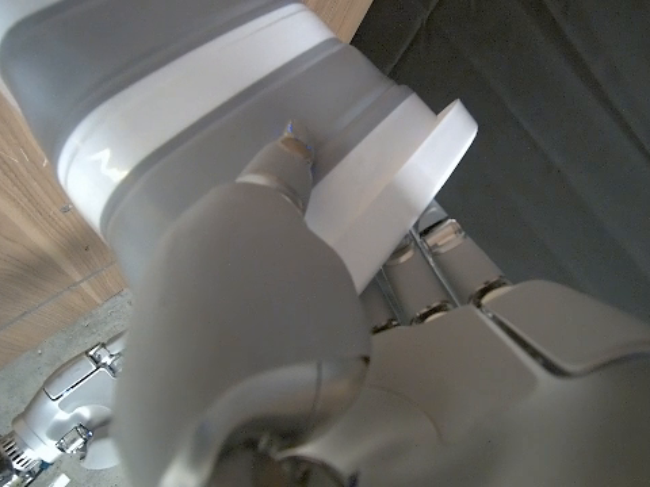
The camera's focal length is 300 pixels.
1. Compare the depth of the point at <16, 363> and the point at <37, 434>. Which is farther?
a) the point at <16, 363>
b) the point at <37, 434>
a
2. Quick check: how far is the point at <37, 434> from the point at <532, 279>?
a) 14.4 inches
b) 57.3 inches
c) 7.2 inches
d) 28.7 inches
d
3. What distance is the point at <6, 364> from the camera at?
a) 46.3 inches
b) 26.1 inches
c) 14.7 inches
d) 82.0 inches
b
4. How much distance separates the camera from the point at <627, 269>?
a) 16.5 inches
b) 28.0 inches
a
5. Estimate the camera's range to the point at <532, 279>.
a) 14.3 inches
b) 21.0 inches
b
